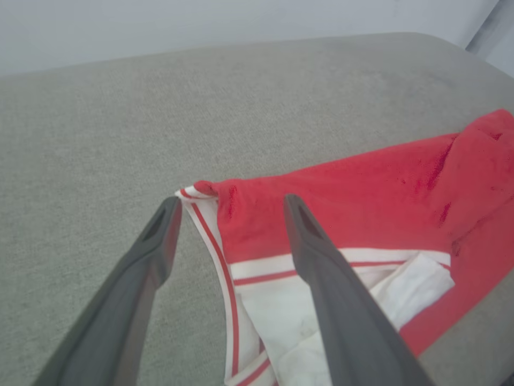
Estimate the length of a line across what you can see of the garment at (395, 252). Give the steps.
Real span ≈ 17.5 cm
Edge pixels: (372, 152), (419, 352)
Span in the image = √((419 − 372)² + (352 − 152)²) = 205 px
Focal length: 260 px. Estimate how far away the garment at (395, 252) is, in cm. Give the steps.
Depth = focal length × real span / span in the image = 260 × 17.5 / 205 = 22.2 cm
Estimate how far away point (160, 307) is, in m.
0.172
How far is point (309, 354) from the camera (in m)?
0.151
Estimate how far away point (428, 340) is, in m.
0.181
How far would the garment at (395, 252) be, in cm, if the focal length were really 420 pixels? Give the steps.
Depth = focal length × real span / span in the image = 420 × 17.5 / 205 = 35.9 cm
